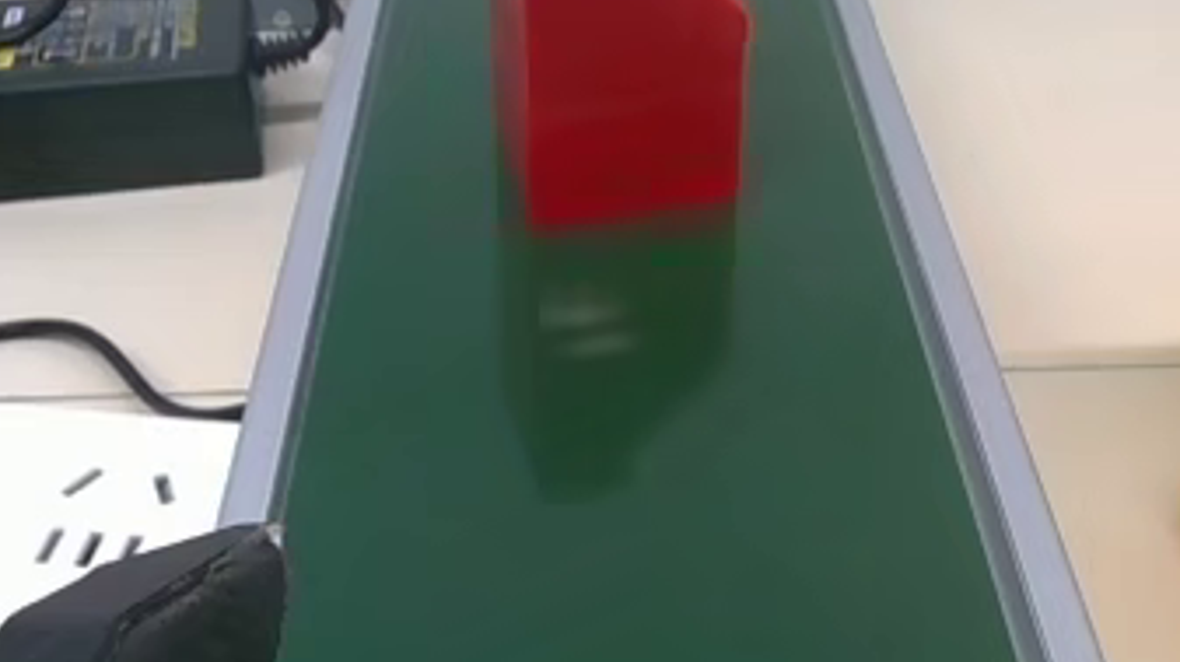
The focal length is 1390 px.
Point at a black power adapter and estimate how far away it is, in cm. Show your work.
Location: (134, 92)
Edges: (56, 25), (72, 192)
Size in the image = √((72 - 56)² + (192 - 25)²) = 168 px
Physical size ≈ 4.3 cm
Depth = focal length · physical size / size in the image = 1390 · 4.3 / 168 = 35.6 cm
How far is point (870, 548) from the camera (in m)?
0.17
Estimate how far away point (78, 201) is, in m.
0.35
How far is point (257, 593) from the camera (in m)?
0.09
